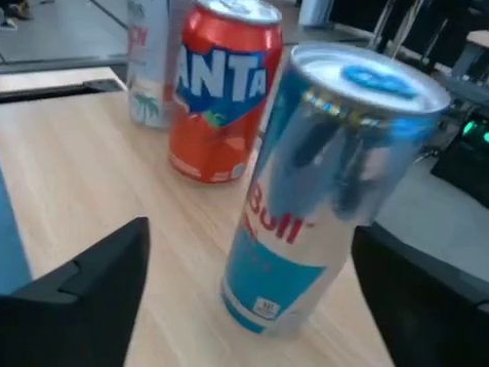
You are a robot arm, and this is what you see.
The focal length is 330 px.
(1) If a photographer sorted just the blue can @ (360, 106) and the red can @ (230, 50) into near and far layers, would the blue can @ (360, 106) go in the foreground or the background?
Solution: the foreground
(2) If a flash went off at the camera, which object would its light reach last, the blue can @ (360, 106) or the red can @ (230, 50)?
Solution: the red can
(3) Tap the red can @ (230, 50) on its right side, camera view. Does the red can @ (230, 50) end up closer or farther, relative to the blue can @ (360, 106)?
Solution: farther
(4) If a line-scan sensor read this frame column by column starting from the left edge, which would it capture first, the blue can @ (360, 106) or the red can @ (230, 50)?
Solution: the red can
